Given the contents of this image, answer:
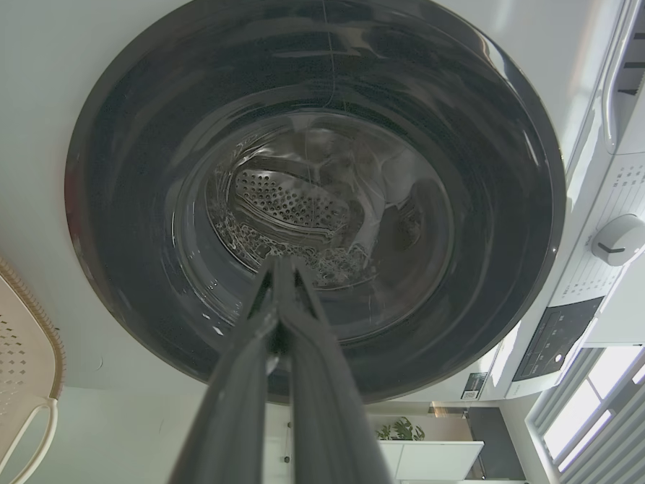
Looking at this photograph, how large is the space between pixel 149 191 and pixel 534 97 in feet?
1.163

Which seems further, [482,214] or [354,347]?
[354,347]

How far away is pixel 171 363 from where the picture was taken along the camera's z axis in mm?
449

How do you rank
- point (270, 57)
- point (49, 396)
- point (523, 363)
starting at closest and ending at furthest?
point (270, 57), point (49, 396), point (523, 363)

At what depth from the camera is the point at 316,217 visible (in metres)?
0.427

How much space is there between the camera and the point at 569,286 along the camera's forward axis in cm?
45.1

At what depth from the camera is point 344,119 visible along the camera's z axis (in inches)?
13.27

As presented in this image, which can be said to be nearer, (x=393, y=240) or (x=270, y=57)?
(x=270, y=57)

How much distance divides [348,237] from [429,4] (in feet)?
0.789

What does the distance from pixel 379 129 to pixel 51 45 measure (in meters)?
0.315

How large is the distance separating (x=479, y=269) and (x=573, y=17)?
0.736 feet

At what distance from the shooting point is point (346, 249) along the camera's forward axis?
0.444 metres

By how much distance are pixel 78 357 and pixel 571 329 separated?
2.429 ft

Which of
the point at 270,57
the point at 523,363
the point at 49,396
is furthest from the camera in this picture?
the point at 523,363

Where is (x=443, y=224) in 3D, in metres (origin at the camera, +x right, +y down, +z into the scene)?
(0.124, -0.018, 0.387)

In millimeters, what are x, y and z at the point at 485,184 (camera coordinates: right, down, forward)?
(146, -52, 342)

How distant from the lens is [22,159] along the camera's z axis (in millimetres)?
354

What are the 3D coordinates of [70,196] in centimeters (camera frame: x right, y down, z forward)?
(-28.1, -5.1, 36.2)

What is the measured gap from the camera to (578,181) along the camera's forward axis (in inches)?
14.66

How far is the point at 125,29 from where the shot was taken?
0.956ft

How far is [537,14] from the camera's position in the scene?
0.287 metres

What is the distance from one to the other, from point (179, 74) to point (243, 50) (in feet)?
0.191
